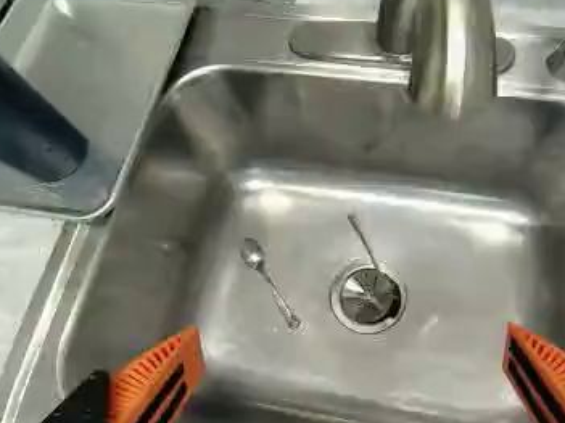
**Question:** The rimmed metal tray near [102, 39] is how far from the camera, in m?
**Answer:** 0.548

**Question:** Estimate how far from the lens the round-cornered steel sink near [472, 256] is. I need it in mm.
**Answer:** 502

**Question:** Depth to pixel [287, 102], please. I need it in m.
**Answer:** 0.512

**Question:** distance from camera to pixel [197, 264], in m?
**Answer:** 0.551

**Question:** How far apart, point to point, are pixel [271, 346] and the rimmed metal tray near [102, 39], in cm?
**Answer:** 44.7

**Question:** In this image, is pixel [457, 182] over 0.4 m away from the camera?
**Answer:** Yes.

